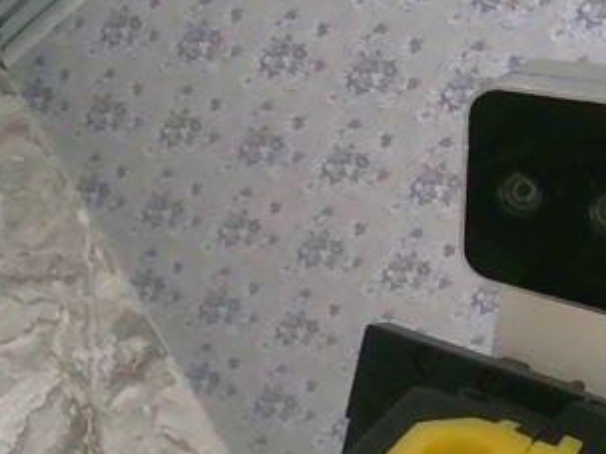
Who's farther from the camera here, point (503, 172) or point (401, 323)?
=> Point (401, 323)
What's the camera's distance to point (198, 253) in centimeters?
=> 81.3 centimetres
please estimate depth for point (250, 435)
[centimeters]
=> 82.9 centimetres
